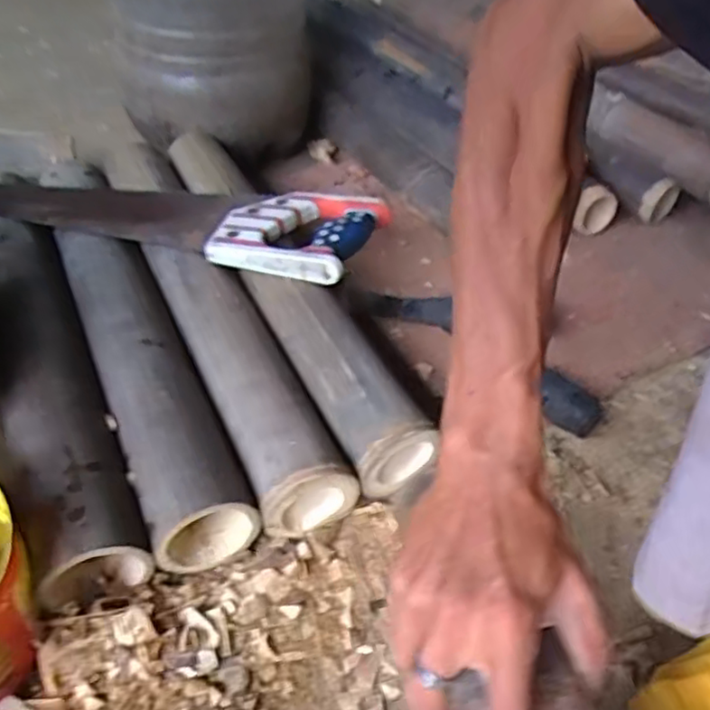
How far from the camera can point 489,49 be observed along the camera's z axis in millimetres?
342

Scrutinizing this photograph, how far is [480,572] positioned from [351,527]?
22.3 centimetres

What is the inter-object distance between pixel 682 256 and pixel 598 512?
1.483ft

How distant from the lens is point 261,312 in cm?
59.5

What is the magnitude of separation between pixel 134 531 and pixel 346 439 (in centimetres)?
15.8

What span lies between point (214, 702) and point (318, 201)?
44.1 cm

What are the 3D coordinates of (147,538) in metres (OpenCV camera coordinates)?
(-0.134, 0.119, 0.438)

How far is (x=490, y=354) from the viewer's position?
33.2 centimetres

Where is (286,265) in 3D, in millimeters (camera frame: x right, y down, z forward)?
(-60, -79, 597)

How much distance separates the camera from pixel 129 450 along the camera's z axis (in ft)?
1.592

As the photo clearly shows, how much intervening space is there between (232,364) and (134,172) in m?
0.342

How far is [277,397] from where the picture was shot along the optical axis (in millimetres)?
512

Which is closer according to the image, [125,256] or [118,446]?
[118,446]

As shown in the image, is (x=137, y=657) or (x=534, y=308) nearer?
(x=534, y=308)

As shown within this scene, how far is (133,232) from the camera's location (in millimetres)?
645

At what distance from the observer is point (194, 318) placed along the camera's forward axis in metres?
0.584

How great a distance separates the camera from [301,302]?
59.5 centimetres

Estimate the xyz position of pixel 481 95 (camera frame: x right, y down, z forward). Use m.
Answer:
(0.063, -0.131, 0.341)

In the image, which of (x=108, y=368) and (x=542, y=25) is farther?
(x=108, y=368)

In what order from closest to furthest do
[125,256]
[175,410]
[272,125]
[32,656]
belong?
[32,656], [175,410], [125,256], [272,125]

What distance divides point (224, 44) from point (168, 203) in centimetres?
23.8

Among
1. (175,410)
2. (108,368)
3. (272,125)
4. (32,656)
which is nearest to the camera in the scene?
(32,656)

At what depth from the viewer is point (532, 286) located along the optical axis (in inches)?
13.11
